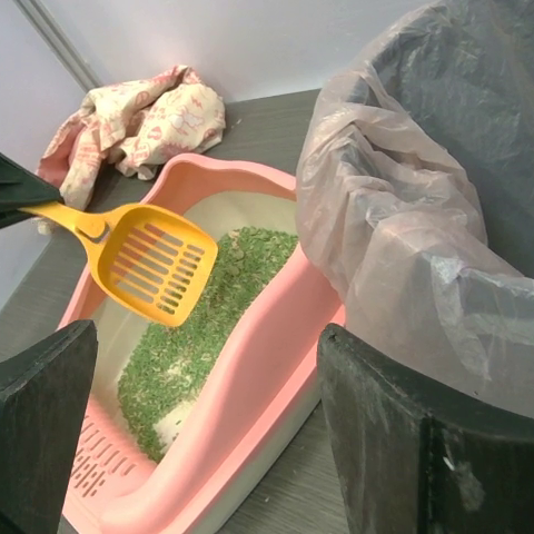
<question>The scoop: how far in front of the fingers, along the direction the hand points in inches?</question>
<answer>Around 9.9in to go.</answer>
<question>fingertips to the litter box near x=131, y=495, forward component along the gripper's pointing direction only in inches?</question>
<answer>The litter box: 0.8in.</answer>
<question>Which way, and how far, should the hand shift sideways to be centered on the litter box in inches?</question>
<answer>Close to 2.3in left.</answer>
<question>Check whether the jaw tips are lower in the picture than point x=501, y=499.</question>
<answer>No.</answer>
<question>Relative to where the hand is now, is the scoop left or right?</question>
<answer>Left, that's it.</answer>
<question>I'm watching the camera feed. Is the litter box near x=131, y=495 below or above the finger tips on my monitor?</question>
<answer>The litter box near x=131, y=495 appears below the finger tips in the frame.</answer>
